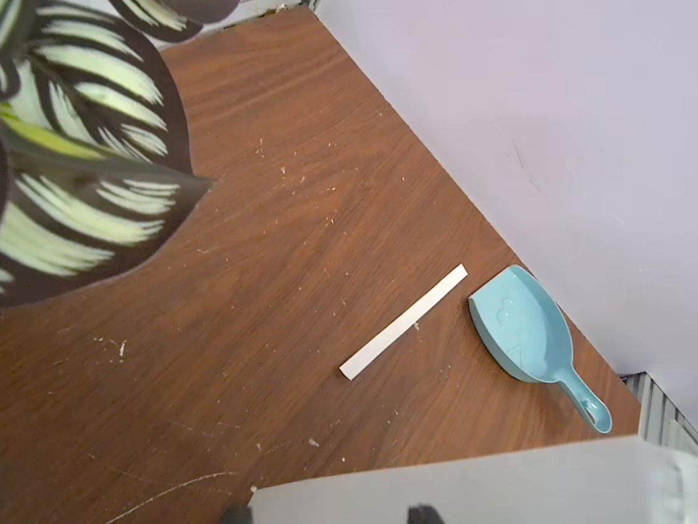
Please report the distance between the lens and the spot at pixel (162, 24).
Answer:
roughly 0.140 m
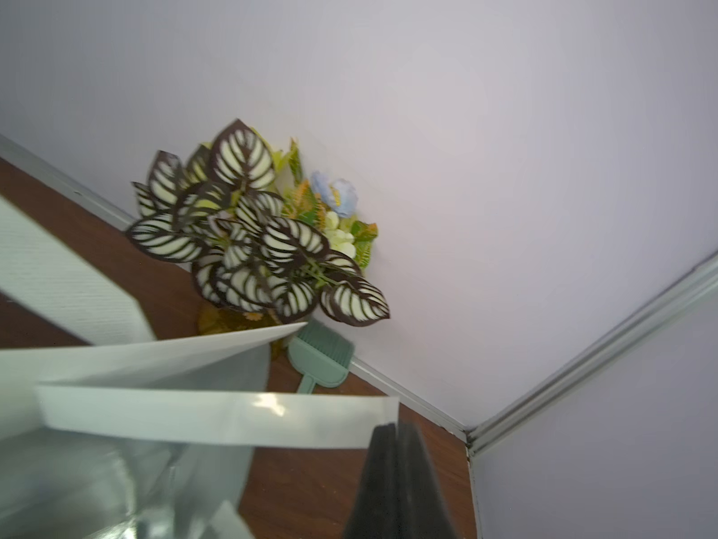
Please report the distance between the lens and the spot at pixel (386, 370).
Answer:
roughly 0.598 m
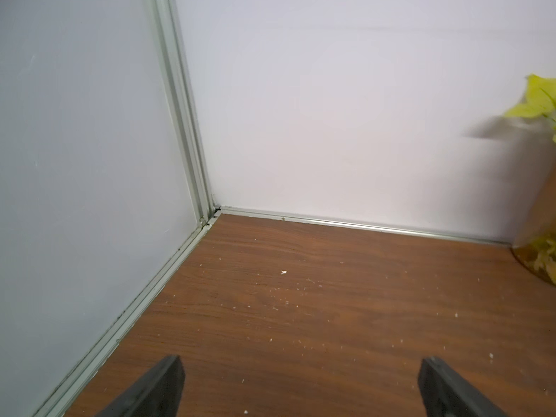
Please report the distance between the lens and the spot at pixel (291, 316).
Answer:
roughly 0.292 m
